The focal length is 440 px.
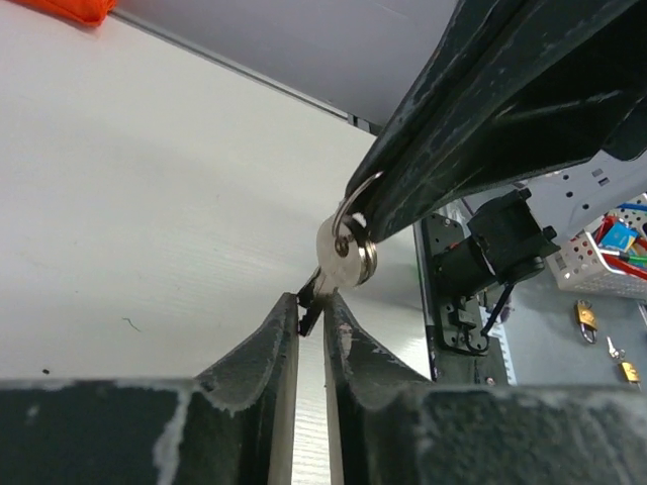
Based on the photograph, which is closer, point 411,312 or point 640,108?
point 640,108

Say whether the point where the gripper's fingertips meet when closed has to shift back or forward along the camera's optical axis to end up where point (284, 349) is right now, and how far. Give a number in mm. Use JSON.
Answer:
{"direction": "back", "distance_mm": 55}

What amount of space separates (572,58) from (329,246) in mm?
75

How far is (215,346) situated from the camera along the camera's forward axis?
0.37 metres

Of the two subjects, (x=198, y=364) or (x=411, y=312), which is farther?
(x=411, y=312)

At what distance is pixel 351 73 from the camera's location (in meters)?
0.68

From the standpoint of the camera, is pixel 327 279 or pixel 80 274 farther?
pixel 80 274

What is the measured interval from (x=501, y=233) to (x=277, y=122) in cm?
30.4

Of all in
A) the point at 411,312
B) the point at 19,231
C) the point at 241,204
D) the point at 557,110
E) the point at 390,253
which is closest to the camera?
the point at 557,110

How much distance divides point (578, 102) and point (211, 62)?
22.67 inches

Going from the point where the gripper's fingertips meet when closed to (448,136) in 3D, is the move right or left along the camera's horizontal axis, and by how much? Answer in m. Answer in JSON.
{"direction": "right", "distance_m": 0.031}

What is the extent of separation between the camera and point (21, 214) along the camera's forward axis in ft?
1.14

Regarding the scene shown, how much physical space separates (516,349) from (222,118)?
466 millimetres

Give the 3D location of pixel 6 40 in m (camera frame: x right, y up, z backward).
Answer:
(-0.315, 0.201, -0.425)

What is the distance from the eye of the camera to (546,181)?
0.44 m

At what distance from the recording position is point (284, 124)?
0.57m

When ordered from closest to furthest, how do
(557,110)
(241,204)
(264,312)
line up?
(557,110) → (264,312) → (241,204)

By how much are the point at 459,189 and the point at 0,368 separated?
32.3cm

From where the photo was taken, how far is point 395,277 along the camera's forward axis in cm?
52.2

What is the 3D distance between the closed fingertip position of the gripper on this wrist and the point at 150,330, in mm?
249

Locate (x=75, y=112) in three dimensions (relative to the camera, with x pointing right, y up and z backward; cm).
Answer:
(-24.4, 12.7, -42.2)

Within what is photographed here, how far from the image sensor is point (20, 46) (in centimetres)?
42.9

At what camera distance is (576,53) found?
107mm

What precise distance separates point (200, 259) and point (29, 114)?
0.677ft

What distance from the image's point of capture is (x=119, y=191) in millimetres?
402

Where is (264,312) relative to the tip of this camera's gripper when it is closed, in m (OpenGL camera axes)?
(-0.052, -0.047, -0.262)

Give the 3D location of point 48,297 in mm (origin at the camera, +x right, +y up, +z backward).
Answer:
(-209, -42, -326)
